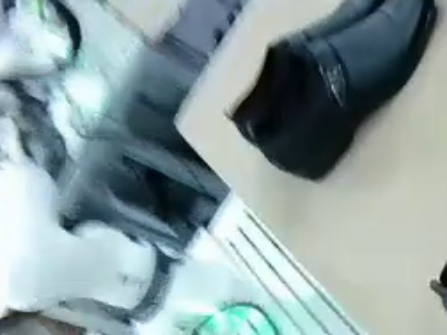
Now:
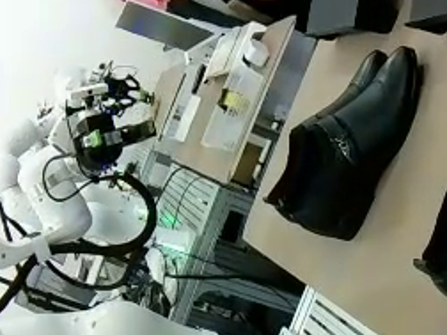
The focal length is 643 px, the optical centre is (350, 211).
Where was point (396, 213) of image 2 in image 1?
[379, 170]
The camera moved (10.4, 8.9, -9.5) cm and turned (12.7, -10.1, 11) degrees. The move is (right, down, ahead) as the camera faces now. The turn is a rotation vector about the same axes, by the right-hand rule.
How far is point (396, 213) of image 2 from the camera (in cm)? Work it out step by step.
Match in image 1: (379, 170)
Lens distortion: small
Without the rotation = (379, 170) rotated by (-12.7, 10.1, -11) degrees = (501, 297)
Disparity in x = 501 - 396 = 105 px
Pixels from centre = 501 - 350 = 151 px
Depth = (focal length * move right - pixels from centre * move ahead) / disparity = (643 * 10.4 - 151 * (-9.5)) / 105 = (6687.2 - (-1434.5)) / 105 = 8121.7 / 105 = 77.3 cm
